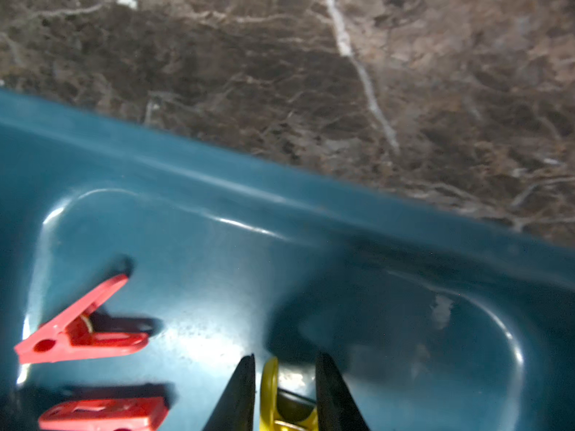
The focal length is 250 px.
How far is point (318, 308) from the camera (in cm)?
10.4
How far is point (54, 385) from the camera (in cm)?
11.9
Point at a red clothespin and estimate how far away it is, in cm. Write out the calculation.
Location: (109, 417)
Endpoints: (38, 422), (165, 416)
Size in pixels = √((165 − 38)² + (422 − 416)²) = 127 px
True size ≈ 5.6 cm
Depth = focal length × true size / size in pixels = 250 × 5.6 / 127 = 11.0 cm
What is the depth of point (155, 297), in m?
0.111
